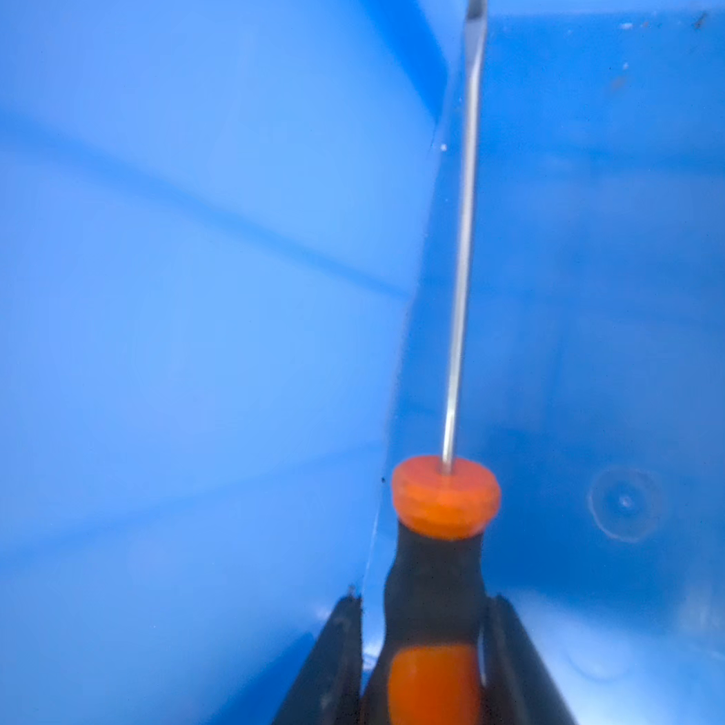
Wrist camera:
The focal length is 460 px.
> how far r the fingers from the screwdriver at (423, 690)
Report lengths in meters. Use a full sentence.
The gap from the gripper tips to the screwdriver at (423, 690) is around 0.024 meters.
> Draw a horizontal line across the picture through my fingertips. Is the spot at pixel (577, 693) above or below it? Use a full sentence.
The spot at pixel (577, 693) appears below the fingertips in the picture.
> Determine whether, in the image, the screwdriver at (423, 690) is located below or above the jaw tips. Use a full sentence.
In the image, the screwdriver at (423, 690) is below the jaw tips.
